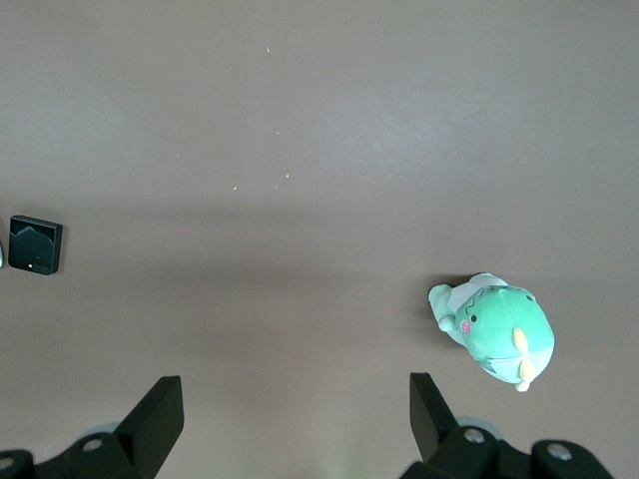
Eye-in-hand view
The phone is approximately 0.080 meters in width.
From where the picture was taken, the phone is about 0.598 meters away.
